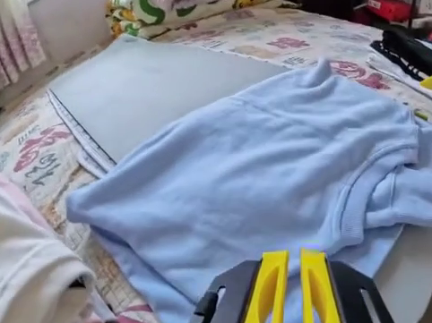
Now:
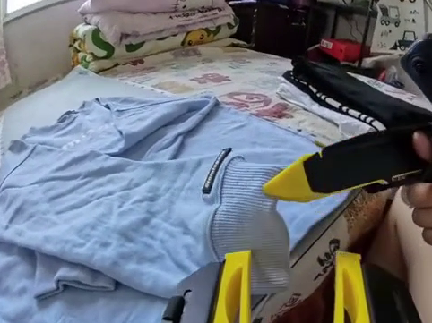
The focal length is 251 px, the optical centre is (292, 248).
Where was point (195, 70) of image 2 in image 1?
[266, 33]
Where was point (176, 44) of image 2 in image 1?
[227, 7]
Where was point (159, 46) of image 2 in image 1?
[210, 10]
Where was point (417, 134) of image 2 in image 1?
moved
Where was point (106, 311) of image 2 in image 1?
hidden
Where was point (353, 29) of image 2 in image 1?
out of view
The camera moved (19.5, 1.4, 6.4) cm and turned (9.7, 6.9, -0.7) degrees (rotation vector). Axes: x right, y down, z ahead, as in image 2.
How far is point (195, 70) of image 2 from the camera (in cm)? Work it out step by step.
In image 1: (266, 33)
Lens distortion: too large to triangulate
Depth ≈ 83.6 cm
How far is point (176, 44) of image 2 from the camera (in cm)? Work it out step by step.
In image 1: (227, 7)
Lens distortion: too large to triangulate
Depth ≈ 104.5 cm
